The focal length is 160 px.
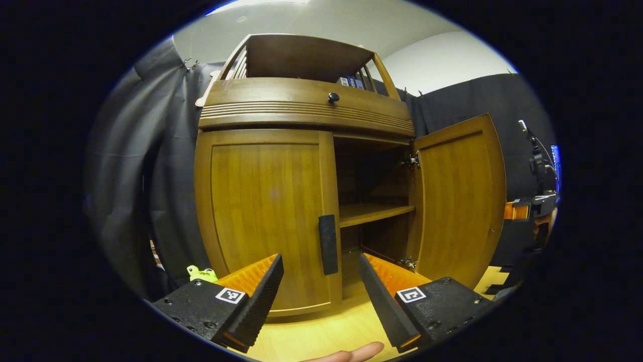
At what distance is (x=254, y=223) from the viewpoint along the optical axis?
0.794ft

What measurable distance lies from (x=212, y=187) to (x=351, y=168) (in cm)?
57.0

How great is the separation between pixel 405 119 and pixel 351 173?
0.37 m

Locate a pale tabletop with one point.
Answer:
(321, 332)

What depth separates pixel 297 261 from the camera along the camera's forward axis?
0.26 meters

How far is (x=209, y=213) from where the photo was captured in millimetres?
211

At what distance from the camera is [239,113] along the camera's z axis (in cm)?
22.9

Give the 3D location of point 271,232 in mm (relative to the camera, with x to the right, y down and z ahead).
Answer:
(-83, 92, 251)

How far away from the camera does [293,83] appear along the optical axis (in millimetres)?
266

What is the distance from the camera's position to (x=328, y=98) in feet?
0.94

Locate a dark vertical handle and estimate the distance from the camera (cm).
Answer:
[328, 244], 25.3 cm

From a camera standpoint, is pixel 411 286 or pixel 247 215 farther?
pixel 247 215

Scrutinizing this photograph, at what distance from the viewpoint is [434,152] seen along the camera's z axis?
0.34 meters

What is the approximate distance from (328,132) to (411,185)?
301 mm

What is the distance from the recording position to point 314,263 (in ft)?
0.89

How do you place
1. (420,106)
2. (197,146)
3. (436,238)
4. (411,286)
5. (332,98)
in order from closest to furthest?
(411,286)
(197,146)
(332,98)
(436,238)
(420,106)

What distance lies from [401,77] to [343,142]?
1441mm

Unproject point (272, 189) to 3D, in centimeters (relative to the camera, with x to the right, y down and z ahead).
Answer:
(-7.9, 0.9, 25.6)

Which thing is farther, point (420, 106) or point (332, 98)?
point (420, 106)
